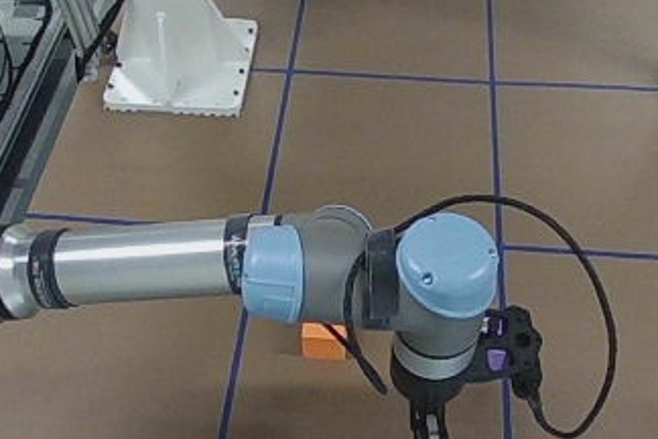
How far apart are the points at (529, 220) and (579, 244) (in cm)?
9.2
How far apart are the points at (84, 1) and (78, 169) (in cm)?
31.3
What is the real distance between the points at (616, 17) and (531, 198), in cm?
54.6
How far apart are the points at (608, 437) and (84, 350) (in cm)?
77.3
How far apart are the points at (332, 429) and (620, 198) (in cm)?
64.9
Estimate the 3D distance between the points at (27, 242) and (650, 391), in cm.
85.4
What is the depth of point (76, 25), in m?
1.381
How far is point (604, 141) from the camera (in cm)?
137.6
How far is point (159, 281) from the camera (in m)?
0.705
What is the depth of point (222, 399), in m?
1.082
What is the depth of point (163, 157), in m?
1.347
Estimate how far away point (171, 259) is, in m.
0.699
